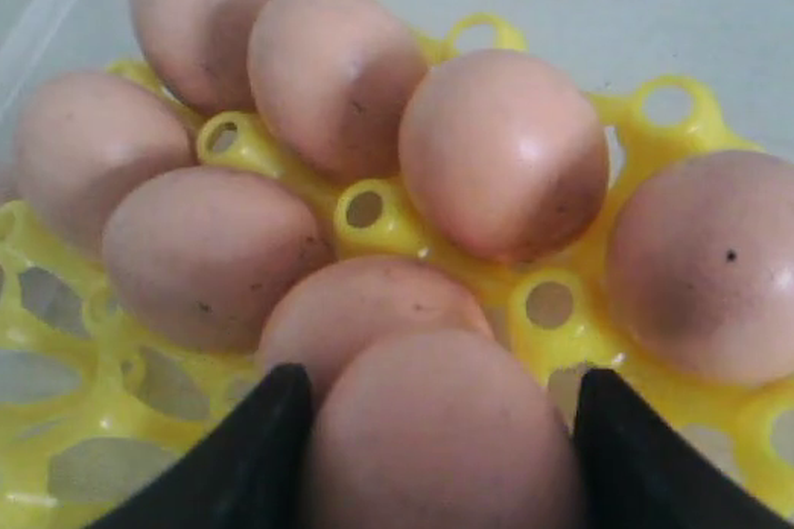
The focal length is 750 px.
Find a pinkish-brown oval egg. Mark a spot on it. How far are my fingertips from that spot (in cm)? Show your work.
Where the fingertips would meet: at (447, 420), depth: about 12.0 cm
Pinkish-brown oval egg: at (502, 139), depth: about 14.2 cm
Ahead = object depth - fingertip depth = 14.2 - 12.0 = 2.2 cm
Right of the fingertips: about 1.0 cm
Down from the fingertips: about -4.8 cm
Straight-line distance = sqrt(ahead^2 + right^2 + down^2) = sqrt(2.2^2 + 1.0^2 + (-4.8)^2) = 5.4 cm
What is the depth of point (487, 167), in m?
0.143
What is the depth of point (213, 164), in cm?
17.4
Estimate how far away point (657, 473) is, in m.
0.086
